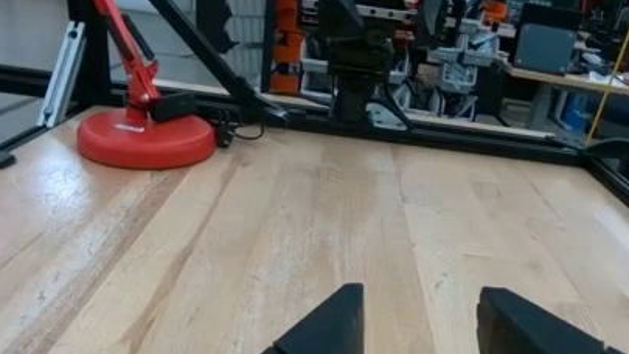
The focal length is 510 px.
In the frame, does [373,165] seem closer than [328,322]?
No

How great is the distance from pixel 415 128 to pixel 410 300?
44.1cm

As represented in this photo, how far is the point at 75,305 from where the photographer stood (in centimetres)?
34.2

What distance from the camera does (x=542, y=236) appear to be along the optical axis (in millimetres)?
502

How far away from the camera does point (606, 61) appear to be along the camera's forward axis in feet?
8.275

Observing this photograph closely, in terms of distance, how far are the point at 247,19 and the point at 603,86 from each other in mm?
1939

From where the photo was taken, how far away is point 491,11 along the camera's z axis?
2.240 meters

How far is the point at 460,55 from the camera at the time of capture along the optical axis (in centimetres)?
223.9

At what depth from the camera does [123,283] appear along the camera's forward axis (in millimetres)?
368

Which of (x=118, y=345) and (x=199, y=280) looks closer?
(x=118, y=345)

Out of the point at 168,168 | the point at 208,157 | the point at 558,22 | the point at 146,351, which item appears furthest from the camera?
the point at 558,22

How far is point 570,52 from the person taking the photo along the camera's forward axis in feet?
7.190

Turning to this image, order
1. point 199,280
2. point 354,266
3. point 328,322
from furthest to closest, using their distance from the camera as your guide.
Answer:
point 354,266 → point 199,280 → point 328,322

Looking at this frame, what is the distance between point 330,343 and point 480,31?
2.397 meters

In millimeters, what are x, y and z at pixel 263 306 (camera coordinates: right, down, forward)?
(-35, 92, 355)

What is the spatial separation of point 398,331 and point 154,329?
16.1 cm

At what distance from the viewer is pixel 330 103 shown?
80.8 cm

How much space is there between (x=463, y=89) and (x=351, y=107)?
1741 millimetres

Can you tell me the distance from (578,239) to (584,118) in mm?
3407

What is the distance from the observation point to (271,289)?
14.81 inches

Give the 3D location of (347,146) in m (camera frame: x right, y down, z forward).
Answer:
(0.046, -0.040, 0.699)

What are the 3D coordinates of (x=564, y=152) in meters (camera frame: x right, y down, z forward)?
(0.379, -0.037, 0.733)

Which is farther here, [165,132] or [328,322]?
[165,132]
